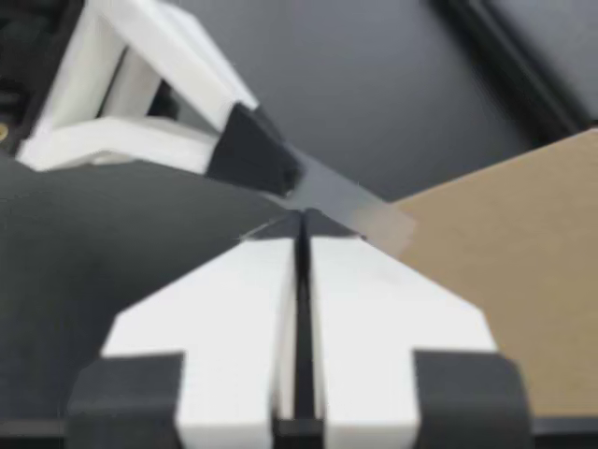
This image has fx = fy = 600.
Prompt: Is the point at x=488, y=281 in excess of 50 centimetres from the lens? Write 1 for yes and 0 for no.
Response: 0

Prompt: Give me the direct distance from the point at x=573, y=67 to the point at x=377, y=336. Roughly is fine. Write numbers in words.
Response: Thirty-two centimetres.

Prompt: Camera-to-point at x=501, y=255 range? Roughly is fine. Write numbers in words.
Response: Twenty-two centimetres.

